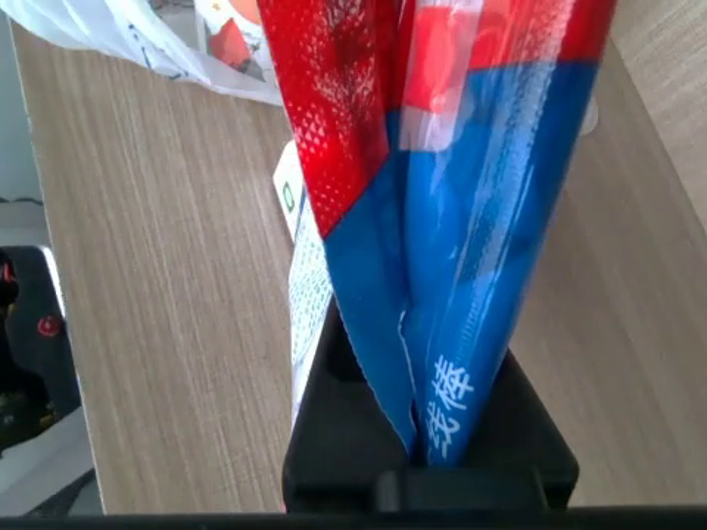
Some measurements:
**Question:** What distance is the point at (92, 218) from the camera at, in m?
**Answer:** 0.294 metres

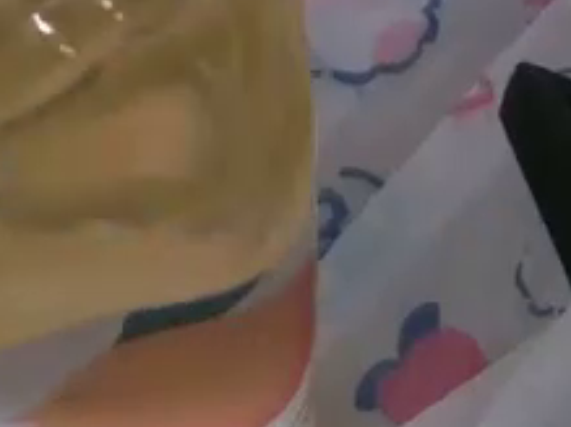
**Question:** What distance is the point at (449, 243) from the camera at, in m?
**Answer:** 0.218 metres

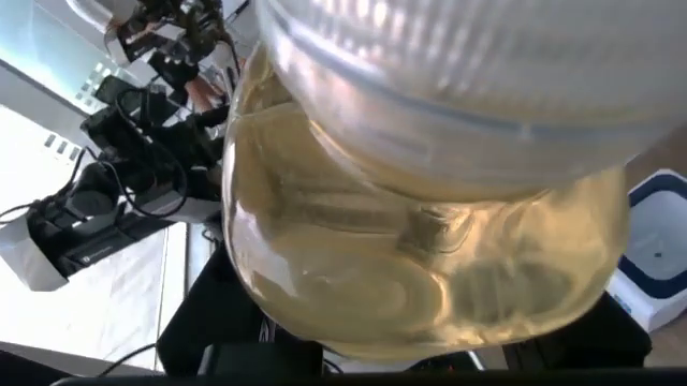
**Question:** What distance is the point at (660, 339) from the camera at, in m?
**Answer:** 0.309 metres

